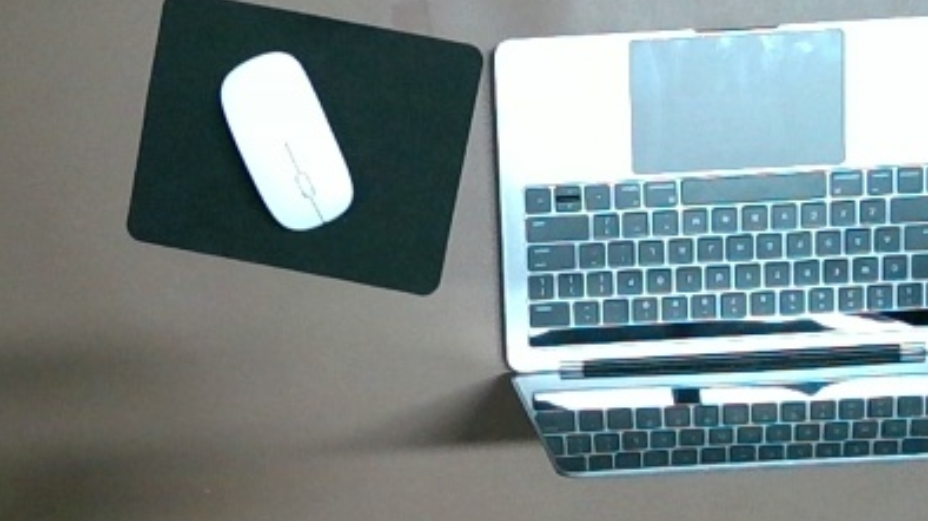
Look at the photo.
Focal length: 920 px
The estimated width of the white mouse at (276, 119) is 0.058 m.
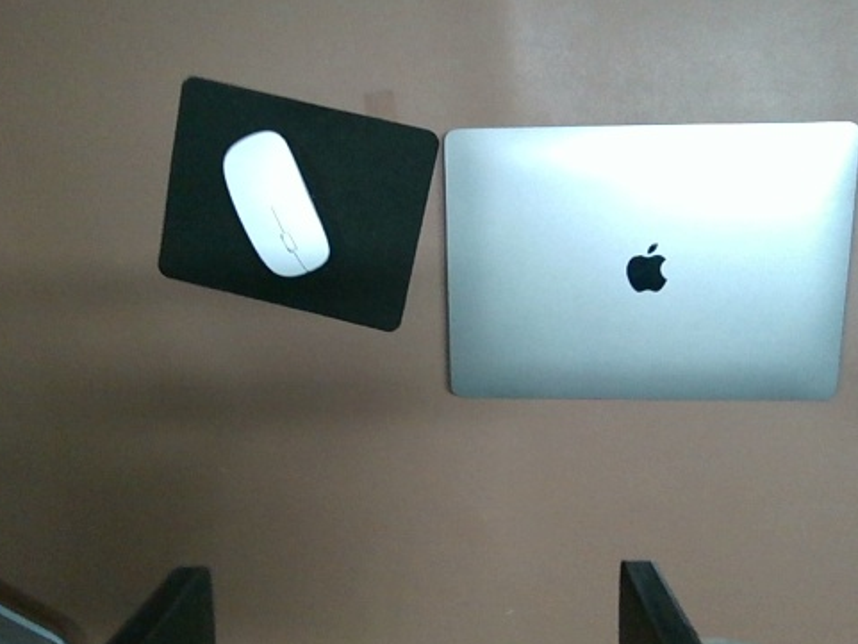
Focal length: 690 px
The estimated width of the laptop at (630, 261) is 0.211 m.
